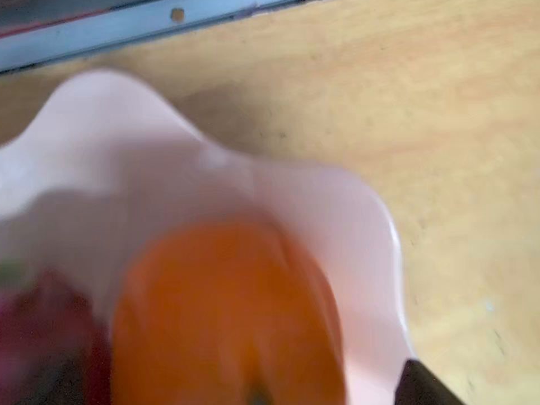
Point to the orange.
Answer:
(226,340)

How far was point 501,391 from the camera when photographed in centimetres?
18.2

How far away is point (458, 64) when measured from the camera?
0.210 metres

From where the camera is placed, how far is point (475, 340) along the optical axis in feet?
0.607

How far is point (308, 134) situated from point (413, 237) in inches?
2.67

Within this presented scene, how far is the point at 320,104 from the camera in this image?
200 millimetres

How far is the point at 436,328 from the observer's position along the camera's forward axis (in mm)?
184

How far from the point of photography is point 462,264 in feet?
0.626

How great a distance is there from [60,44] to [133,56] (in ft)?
0.148

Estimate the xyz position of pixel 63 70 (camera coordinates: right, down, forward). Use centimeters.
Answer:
(-11.4, -6.8, 19.1)

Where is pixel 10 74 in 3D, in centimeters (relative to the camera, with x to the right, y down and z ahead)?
(-14.6, -6.7, 19.2)

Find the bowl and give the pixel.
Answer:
(87, 129)

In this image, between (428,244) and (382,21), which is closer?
(428,244)

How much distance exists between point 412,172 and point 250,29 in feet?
0.367

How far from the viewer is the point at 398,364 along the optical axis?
0.179 m

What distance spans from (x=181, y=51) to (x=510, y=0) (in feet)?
0.614

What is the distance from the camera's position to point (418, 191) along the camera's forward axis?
0.195 meters

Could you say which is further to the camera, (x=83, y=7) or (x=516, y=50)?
(x=516, y=50)
